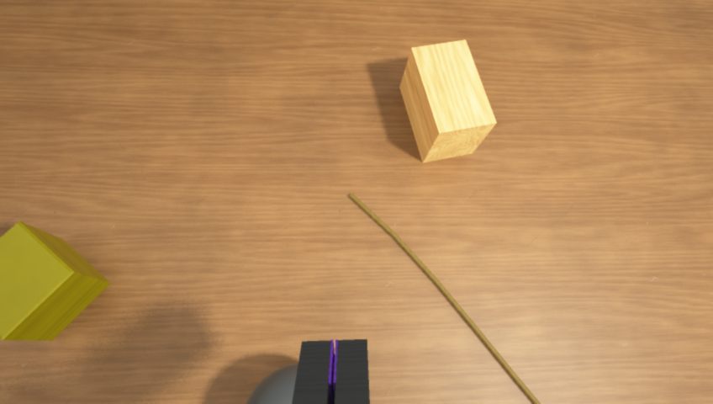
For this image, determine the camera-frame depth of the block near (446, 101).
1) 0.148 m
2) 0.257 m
2
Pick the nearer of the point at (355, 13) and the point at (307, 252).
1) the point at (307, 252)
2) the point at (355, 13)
1
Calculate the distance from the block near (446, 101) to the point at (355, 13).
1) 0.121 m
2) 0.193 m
1
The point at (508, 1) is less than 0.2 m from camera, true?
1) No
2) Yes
1
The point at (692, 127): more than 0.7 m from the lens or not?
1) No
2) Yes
1
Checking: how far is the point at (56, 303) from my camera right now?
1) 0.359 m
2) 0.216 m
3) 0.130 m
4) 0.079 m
2
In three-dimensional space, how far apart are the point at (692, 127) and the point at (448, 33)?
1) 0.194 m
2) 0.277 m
1
